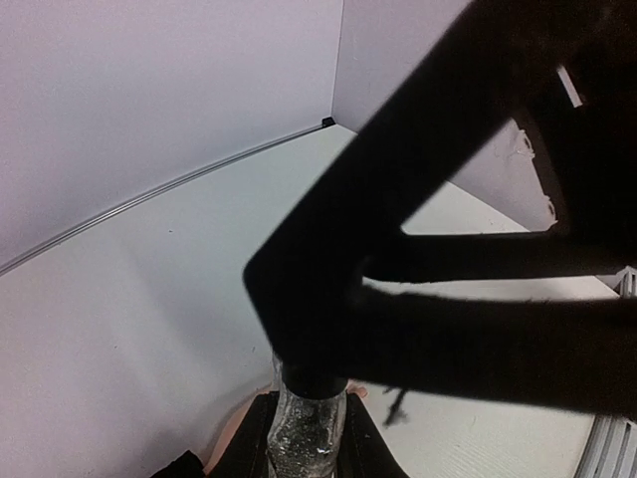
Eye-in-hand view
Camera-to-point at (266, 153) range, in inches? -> The z-distance from the camera to the point at (266, 153) is 25.5 inches.
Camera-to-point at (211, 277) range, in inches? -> The z-distance from the camera to the point at (211, 277) is 16.3 inches.
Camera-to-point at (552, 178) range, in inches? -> The z-distance from the camera to the point at (552, 178) is 2.8 inches.
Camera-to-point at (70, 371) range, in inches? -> The z-distance from the camera to the point at (70, 371) is 11.5 inches.
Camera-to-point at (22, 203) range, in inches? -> The z-distance from the camera to the point at (22, 203) is 15.4 inches.
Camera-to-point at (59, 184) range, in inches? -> The z-distance from the camera to the point at (59, 184) is 16.8 inches.
